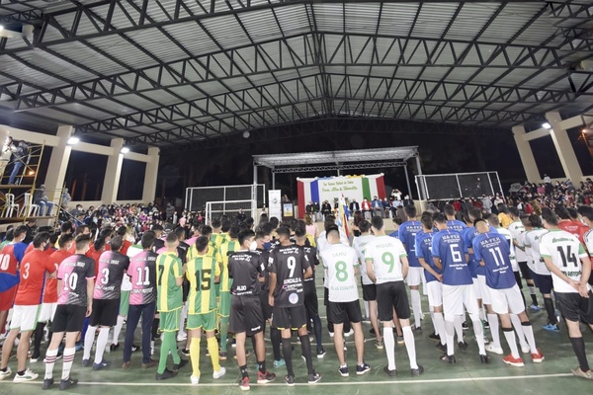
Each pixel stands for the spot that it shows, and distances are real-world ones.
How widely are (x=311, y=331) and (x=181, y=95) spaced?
14.1 m

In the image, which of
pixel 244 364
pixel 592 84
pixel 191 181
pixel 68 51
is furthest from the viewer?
pixel 191 181

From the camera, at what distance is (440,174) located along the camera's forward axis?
19219 mm

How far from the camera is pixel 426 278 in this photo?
410 centimetres

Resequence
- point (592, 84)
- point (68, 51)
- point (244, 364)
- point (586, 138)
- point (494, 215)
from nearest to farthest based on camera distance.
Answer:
point (244, 364), point (494, 215), point (68, 51), point (592, 84), point (586, 138)

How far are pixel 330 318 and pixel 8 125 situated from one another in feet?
60.4

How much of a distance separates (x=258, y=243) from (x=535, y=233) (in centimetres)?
480

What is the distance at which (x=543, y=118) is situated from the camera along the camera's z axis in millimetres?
17062

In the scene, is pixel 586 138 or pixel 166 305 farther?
pixel 586 138

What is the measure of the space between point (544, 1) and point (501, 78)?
5.57 meters

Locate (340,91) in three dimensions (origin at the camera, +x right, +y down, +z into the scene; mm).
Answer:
(3015, -7283, 18047)

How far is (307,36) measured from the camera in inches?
471

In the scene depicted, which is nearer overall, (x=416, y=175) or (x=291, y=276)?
(x=291, y=276)

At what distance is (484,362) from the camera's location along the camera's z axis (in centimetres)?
361

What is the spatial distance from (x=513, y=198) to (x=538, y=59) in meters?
9.48

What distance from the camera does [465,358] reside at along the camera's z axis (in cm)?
378

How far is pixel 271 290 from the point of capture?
3.59 m

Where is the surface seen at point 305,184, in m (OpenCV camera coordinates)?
(0.66, -0.94, 18.62)

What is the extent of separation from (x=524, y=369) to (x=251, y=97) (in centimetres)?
1545

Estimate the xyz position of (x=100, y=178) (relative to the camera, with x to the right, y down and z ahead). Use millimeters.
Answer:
(-13517, -1328, 18141)

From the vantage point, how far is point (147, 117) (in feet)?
52.5

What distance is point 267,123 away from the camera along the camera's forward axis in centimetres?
2067

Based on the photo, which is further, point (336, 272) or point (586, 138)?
point (586, 138)
